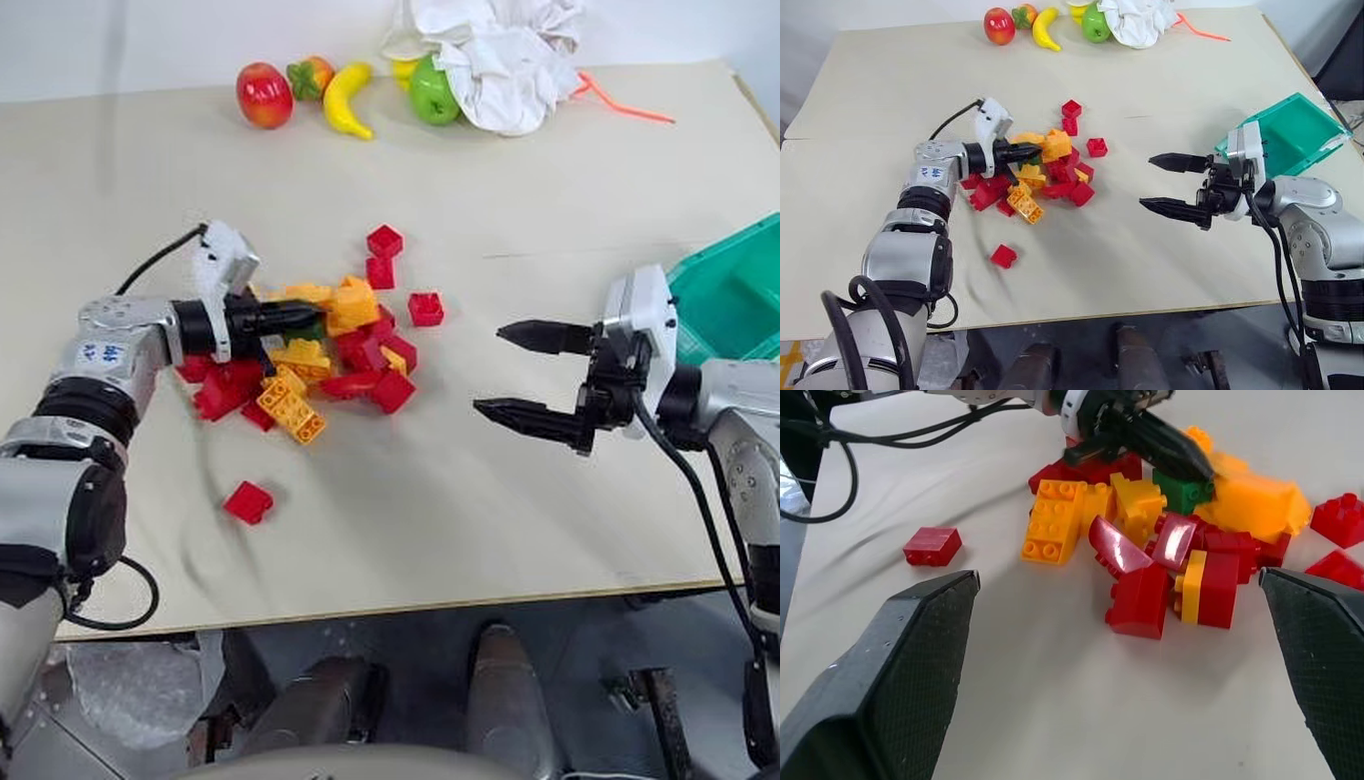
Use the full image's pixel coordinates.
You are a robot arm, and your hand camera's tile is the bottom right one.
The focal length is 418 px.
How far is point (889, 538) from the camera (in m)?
0.34
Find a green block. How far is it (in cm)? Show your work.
Pixel: (1184, 489)
Edges: (1160, 489), (1208, 501)
Size in the image = sqrt((1208 - 1160)^2 + (501 - 489)^2) = 49 px
Real size ≈ 3.5 cm
Depth = focal length * real size / size in the image = 418 * 3.5 / 49 = 29.9 cm
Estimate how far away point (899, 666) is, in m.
0.06
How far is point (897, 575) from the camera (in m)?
0.30
